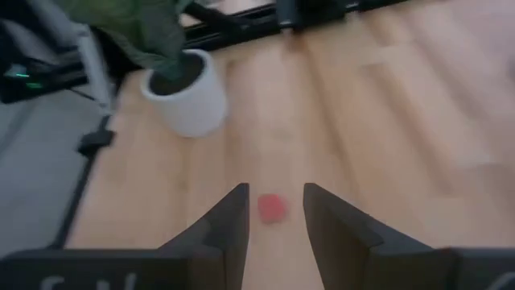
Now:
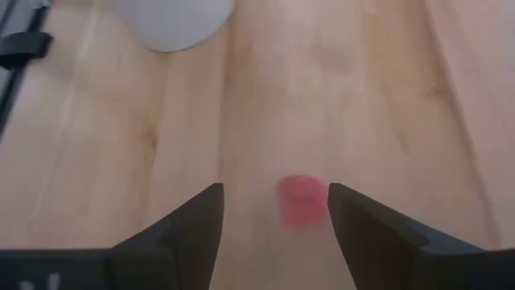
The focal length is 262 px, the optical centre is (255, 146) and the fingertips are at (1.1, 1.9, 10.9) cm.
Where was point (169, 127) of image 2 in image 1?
[194, 178]
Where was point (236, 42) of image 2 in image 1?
[231, 131]
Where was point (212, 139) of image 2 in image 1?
[220, 181]
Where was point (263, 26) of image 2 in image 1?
[245, 121]
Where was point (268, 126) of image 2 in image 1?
[252, 170]
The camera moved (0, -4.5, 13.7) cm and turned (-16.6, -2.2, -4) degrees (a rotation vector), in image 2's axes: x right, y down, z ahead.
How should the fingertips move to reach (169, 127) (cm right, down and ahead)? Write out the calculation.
Match in image 1: (194, 178)
Lens distortion: small
Corrected for the turn = (194, 178) rotated by (16.6, 2.2, 4) degrees = (205, 98)
Disparity in x = 205 − 169 = 36 px
Pixels from centre = 205 − 255 = -50 px
Depth = (focal length × move right − pixels from centre × move ahead) ÷ disparity = (262 × 0 − (-50) × 13.7) ÷ 36 = (0 − (-685)) ÷ 36 = 685 ÷ 36 = 19.0 cm
Right of the camera = (x − centre x) × depth ÷ focal length = (169 − 255) × 19.0 ÷ 262 = -6.2 cm
Down from the camera = (y − centre y) × depth ÷ focal length = (127 − 146) × 19.0 ÷ 262 = -1.4 cm
Offset = (right, down, depth) − fingertips = (-6.2, -1.4, 19.0) − (1.1, 1.9, 10.9) = (-7.3, -3.3, 8.1) cm
Would closing now pinch that exact spot? no
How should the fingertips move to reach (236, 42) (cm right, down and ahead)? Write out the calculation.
Match in image 1: (231, 131)
Lens distortion: small
Corrected for the turn = (231, 131) rotated by (16.6, 2.2, 4) degrees = (244, 50)
Disparity in x = 244 − 236 = 8 px, too small to triangulate
Depth by eye ≈ 19.5 cm
Right of the camera = (x − centre x) × depth ÷ focal length = (236 − 255) × 19.5 ÷ 262 = -1.4 cm
Down from the camera = (y − centre y) × depth ÷ focal length = (42 − 146) × 19.5 ÷ 262 = -7.7 cm
Offset = (right, down, depth) − fingertips = (-1.4, -7.7, 19.5) − (1.1, 1.9, 10.9) = (-2.5, -9.6, 8.6) cm
Would closing now pinch that exact spot? no
